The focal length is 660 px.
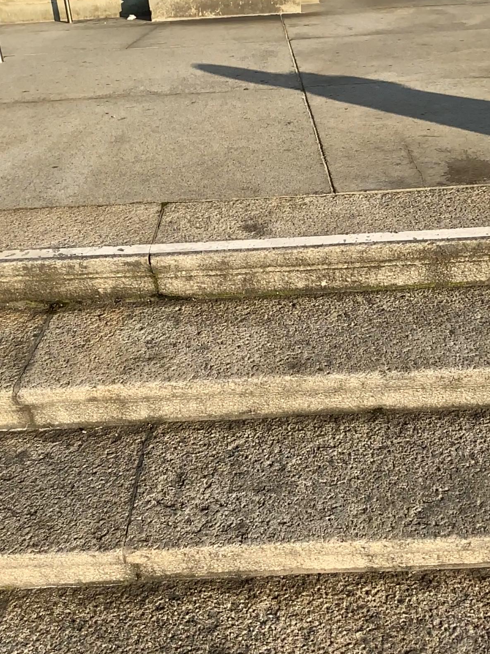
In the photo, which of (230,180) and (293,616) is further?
(230,180)

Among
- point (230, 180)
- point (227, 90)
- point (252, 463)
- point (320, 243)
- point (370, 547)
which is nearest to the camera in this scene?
point (370, 547)

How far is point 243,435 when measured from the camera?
55.7 inches

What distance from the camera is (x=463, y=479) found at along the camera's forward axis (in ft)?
4.15

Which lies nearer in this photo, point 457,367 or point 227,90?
point 457,367

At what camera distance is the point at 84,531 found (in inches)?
47.9

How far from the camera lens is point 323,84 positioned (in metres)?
3.04

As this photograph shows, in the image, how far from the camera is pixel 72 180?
206 centimetres

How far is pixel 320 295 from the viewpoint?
5.32 feet

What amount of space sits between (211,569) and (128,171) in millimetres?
1327

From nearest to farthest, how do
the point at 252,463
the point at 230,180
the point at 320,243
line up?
the point at 252,463, the point at 320,243, the point at 230,180

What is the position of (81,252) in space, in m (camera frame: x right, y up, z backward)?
(-0.38, 0.18, -1.56)

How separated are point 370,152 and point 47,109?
1.55m

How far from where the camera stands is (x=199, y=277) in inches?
62.9

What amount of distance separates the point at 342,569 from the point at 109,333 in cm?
73

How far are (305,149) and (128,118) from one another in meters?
0.88

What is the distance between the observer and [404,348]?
1.41 metres

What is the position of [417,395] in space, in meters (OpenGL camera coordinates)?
(0.36, -0.14, -1.37)

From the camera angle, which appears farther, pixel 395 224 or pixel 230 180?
pixel 230 180

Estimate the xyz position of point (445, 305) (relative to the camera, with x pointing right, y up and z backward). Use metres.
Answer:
(0.48, 0.05, -1.55)

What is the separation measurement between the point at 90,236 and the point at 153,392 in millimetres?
484

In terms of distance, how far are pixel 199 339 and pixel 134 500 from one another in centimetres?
39

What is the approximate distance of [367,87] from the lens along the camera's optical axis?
9.66 feet
